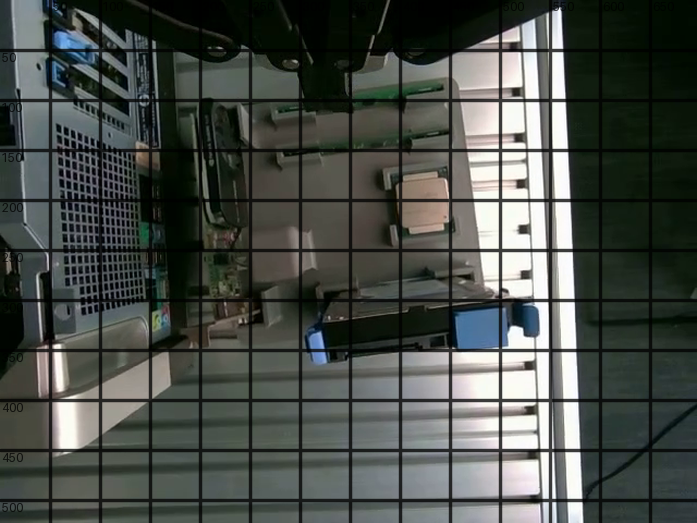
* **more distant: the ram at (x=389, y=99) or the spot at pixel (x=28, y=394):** The ram at (x=389, y=99)
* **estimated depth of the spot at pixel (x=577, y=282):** 1205 mm
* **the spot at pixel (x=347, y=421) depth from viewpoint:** 380 mm
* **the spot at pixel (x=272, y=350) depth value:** 380 mm
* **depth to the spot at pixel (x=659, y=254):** 1202 mm
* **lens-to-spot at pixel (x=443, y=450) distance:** 379 mm
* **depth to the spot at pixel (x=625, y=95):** 1183 mm
